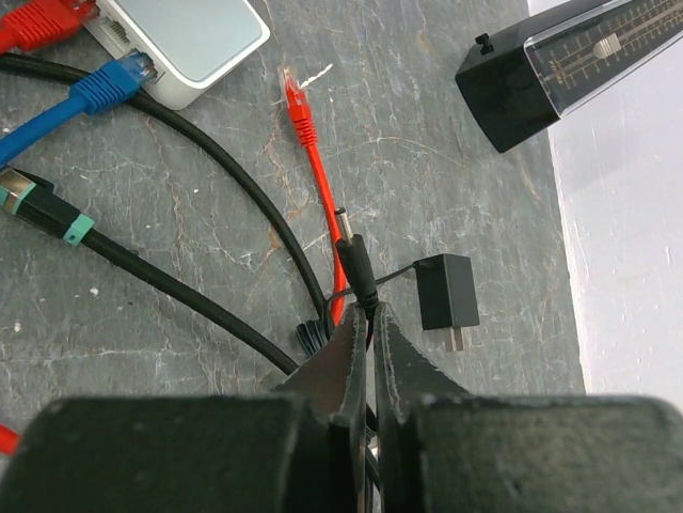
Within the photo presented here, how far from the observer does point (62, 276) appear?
17.3 cm

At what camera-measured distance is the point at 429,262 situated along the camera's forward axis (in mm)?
309

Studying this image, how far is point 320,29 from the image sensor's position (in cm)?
30.6

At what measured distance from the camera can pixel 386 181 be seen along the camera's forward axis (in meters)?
0.32

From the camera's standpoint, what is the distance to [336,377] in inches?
3.39

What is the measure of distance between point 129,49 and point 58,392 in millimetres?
141

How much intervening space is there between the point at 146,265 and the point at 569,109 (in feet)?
1.28

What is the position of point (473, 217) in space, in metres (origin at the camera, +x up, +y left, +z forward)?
(0.034, -0.114, 0.390)

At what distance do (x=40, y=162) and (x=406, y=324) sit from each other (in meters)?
0.21

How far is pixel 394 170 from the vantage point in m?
0.33

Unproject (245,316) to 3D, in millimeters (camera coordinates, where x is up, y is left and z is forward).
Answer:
(-28, 44, 220)

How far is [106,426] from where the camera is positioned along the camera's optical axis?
0.03m

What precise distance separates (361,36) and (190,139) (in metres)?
0.18

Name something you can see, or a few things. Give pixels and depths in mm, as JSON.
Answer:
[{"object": "black barrel plug", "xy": [354, 257], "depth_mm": 135}, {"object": "loose red plug", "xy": [295, 96], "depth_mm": 261}, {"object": "black power adapter", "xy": [448, 294], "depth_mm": 298}]

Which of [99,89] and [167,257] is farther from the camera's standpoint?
[167,257]

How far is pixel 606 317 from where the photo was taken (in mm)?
493

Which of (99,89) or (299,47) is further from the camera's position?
(299,47)
